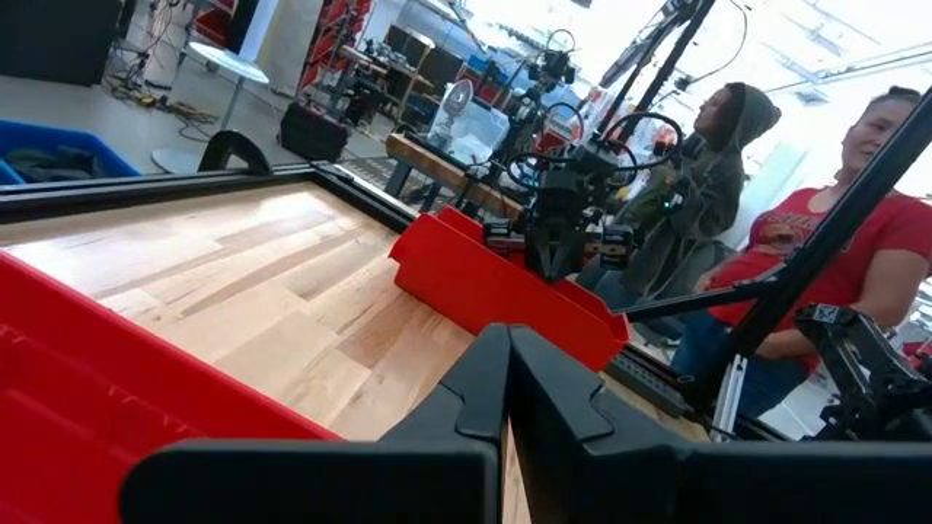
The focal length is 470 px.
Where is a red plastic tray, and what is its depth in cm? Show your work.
Position in the image: (476, 286)
Endpoints: (403, 233), (607, 360)
Size in pixels = sqrt((607 - 403)^2 + (360 - 233)^2) = 240 px
Physical size ≈ 28.1 cm
Depth = focal length * physical size / size in pixels = 470 * 28.1 / 240 = 55.0 cm
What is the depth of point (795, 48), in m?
4.470
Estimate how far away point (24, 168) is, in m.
1.684
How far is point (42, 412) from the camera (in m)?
0.196
